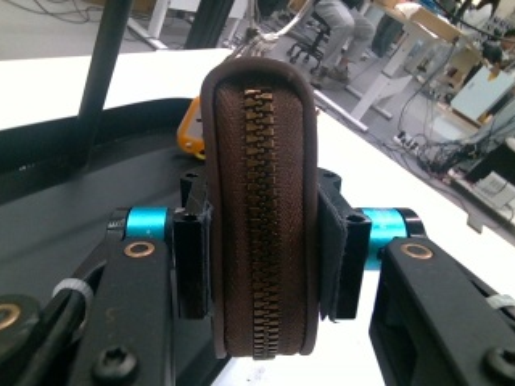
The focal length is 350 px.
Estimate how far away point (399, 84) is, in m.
2.598
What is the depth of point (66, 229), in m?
0.183
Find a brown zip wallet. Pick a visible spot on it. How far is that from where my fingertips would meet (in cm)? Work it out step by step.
Where the fingertips would meet: at (256, 216), depth ≈ 11.4 cm
Brown zip wallet: at (259, 217), depth ≈ 9.2 cm
Ahead = object depth − fingertip depth = 9.2 − 11.4 = -2.2 cm
Right of the fingertips ≈ -0.1 cm
Down from the fingertips ≈ -0.1 cm
Total distance = √(ahead² + right² + down²) = √((-2.2)² + (-0.1)² + (-0.1)²) = 2.2 cm
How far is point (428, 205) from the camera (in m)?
0.419
